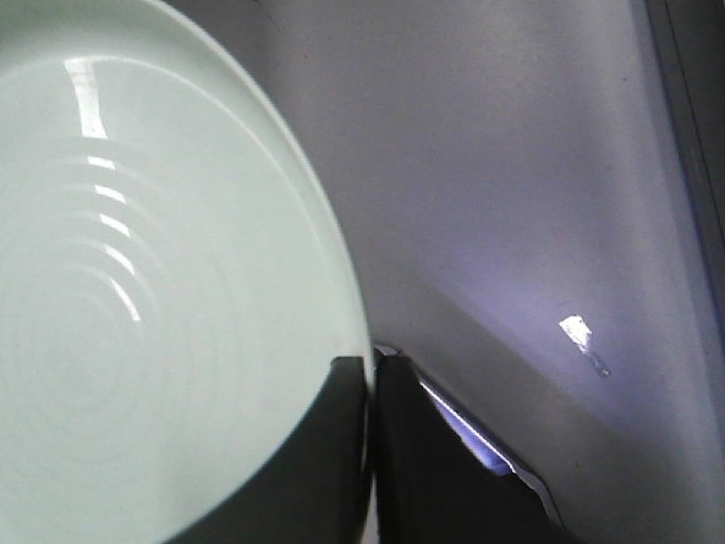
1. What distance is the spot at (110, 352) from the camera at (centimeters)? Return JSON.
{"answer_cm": 16}
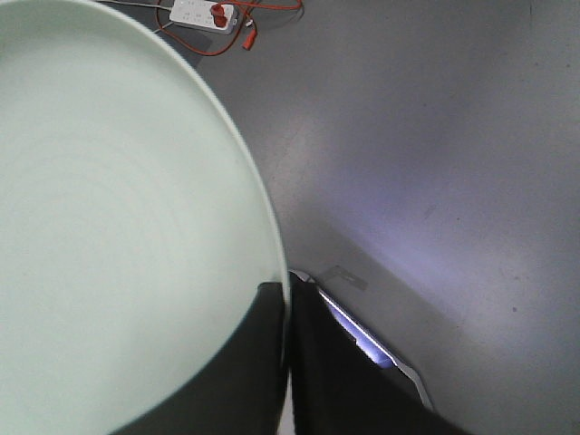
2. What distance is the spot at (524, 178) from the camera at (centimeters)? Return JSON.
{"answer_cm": 100}
